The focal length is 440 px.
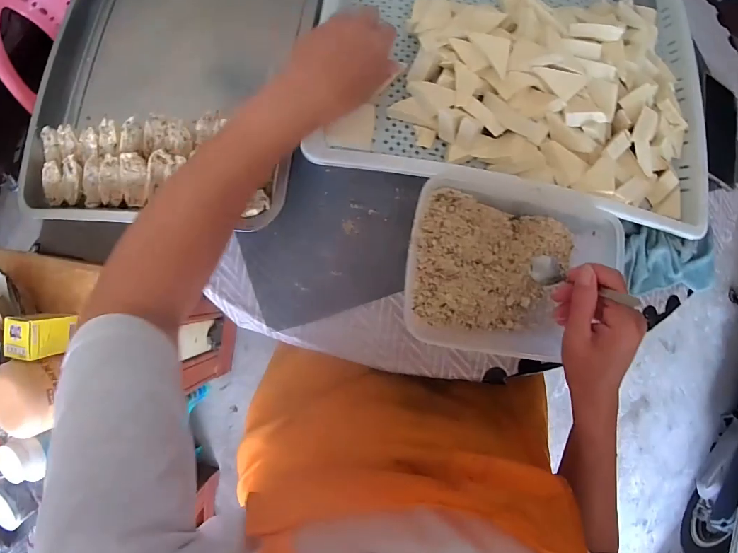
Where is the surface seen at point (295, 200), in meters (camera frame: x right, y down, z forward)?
(-0.074, -0.078, 0.438)

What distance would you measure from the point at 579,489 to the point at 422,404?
18.7 centimetres

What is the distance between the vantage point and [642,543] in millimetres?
1083

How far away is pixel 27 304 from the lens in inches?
19.67

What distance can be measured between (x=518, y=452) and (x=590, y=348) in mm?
176

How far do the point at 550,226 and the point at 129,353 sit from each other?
1.269 ft

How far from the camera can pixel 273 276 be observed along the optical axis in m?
0.44

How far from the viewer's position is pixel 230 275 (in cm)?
43.6

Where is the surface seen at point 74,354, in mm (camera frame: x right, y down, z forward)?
(-180, 44, 218)

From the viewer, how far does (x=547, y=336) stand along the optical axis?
42.9 centimetres

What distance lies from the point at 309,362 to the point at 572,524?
0.32 meters

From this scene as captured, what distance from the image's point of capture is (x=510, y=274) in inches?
16.84

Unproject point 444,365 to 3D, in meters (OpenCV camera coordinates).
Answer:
(0.079, 0.091, 0.441)

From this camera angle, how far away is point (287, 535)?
8.06 inches

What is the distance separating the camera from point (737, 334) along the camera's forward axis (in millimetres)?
1067

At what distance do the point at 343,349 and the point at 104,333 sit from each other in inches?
10.06

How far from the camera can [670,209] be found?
430 mm
